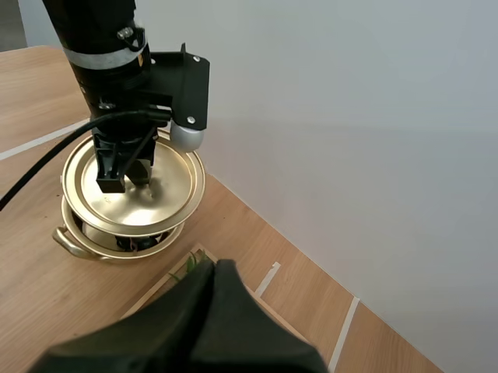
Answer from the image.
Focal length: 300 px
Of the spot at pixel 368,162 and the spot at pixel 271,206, the spot at pixel 271,206 is lower.
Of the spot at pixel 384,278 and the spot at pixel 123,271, the spot at pixel 123,271 is lower.
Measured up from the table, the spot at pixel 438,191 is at 270 mm.
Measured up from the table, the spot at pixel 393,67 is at 354 mm.
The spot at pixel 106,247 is 71 mm above the table.
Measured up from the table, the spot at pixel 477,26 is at 425 mm.
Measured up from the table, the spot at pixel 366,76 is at 328 mm.
